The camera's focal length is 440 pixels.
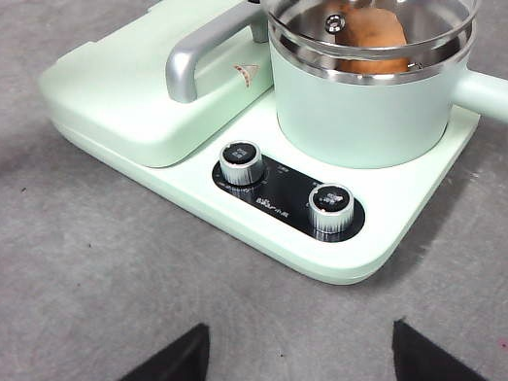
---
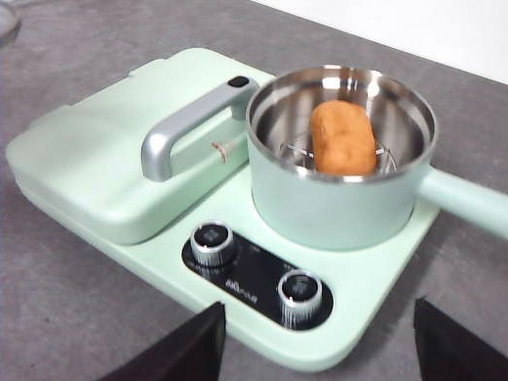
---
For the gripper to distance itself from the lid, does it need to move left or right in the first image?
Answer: Left.
